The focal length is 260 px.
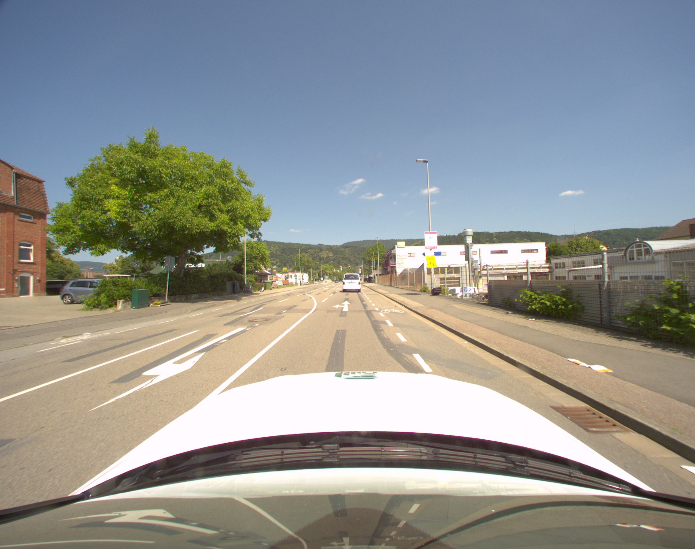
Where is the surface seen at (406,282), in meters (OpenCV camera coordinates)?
(5.61, 1.02, 26.79)

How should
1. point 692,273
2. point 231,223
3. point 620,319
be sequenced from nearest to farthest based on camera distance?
point 692,273, point 620,319, point 231,223

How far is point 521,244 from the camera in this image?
6430 cm

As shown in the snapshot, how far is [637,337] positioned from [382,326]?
5691 millimetres

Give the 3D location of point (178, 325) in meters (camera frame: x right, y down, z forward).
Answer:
(-6.86, 2.05, 10.26)

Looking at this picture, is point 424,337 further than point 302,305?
No

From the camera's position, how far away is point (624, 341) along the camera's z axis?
4.98m

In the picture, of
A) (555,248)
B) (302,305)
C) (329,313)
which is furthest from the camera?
(555,248)

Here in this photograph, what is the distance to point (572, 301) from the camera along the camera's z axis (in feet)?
22.4

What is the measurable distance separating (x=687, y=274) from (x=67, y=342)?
50.3ft

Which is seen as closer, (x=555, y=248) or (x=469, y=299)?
(x=469, y=299)

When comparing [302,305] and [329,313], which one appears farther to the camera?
[302,305]

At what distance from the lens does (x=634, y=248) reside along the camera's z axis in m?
27.1

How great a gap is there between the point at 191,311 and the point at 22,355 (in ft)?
28.4

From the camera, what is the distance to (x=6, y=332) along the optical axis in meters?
9.89

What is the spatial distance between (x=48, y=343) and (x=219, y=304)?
449 inches

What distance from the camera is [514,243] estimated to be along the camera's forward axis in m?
64.4

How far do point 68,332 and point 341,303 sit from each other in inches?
464

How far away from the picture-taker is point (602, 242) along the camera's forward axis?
225ft

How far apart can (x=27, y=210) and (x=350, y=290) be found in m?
33.6

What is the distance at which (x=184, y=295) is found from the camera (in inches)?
749

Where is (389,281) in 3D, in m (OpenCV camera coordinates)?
(5.42, 1.28, 37.59)

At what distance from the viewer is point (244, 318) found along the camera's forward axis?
11.0 meters
